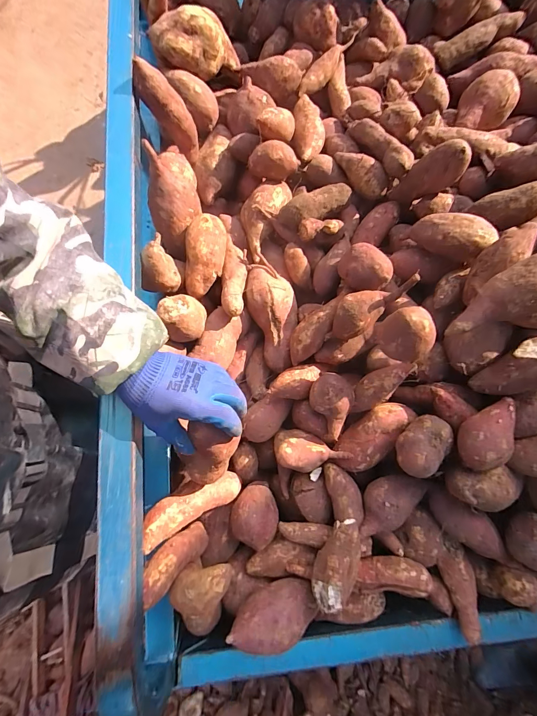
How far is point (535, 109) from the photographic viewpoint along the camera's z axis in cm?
59.8

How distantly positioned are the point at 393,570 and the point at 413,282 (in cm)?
38.4

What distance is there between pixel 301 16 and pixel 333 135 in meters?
0.24

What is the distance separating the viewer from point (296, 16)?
0.63 m

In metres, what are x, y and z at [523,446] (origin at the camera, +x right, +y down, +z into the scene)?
(0.328, 0.114, 0.426)

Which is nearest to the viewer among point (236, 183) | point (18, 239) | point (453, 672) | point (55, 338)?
point (18, 239)

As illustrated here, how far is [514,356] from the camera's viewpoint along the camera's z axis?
1.387 feet

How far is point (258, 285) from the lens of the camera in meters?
0.52

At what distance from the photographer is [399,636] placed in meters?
0.47

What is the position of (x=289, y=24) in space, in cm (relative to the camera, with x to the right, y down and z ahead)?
(4.2, -66.2, 65.6)

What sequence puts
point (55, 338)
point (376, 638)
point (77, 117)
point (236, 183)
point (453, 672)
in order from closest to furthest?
1. point (55, 338)
2. point (376, 638)
3. point (236, 183)
4. point (453, 672)
5. point (77, 117)

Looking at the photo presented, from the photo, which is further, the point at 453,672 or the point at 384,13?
the point at 453,672

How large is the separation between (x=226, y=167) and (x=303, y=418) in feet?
1.58

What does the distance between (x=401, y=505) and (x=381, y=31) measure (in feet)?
2.89

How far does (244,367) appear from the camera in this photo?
22.86 inches

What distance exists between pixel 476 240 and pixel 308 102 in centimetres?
41.7

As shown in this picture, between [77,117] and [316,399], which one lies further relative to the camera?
[77,117]

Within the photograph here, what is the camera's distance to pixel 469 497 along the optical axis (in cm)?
40.5

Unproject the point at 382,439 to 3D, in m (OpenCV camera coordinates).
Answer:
(0.164, 0.117, 0.478)

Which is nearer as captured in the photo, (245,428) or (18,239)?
(18,239)

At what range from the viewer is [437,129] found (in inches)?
21.18

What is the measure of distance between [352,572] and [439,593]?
6.34 inches

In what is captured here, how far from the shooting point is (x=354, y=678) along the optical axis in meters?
0.95
